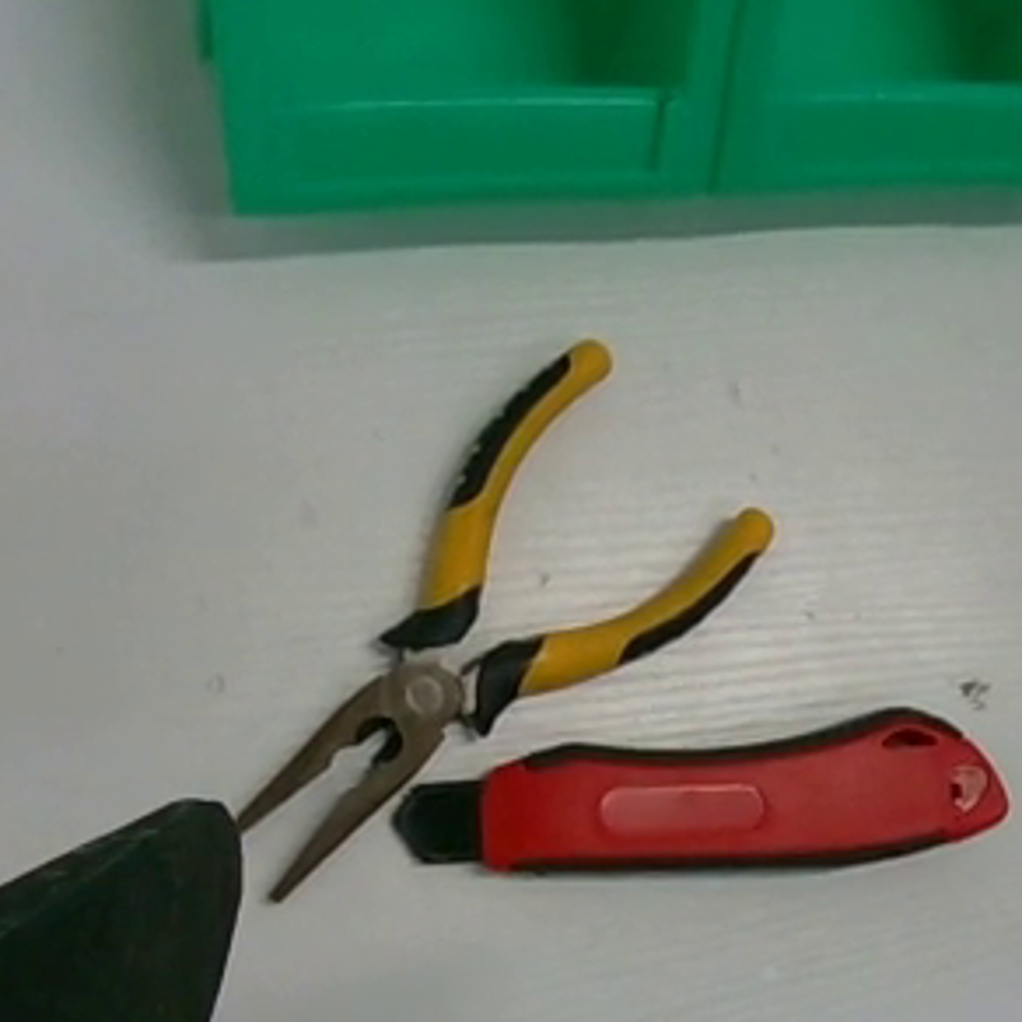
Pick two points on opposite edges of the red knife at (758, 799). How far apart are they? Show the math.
True size ~ 15.6 cm
Opposite edges: (405, 838), (997, 773)
Size in the image = sqrt((997 - 405)**2 + (838 - 773)**2) = 596 px
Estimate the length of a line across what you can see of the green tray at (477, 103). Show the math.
True size ~ 11.8 cm
Opposite edges: (204, 17), (729, 17)
Size in the image = 729 - 204 = 525 px
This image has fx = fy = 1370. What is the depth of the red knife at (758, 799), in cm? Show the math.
Depth = focal length * true size / size in the image = 1370 * 15.6 / 596 = 35.9 cm
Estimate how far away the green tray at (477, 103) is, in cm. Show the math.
Depth = focal length * true size / size in the image = 1370 * 11.8 / 525 = 30.8 cm
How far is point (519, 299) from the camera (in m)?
0.36
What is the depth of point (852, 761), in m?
0.35
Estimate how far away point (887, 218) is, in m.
0.40
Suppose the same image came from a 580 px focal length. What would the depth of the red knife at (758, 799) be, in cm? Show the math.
Depth = focal length * true size / size in the image = 580 * 15.6 / 596 = 15.2 cm
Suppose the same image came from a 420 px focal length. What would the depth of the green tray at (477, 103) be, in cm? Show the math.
Depth = focal length * true size / size in the image = 420 * 11.8 / 525 = 9.4 cm
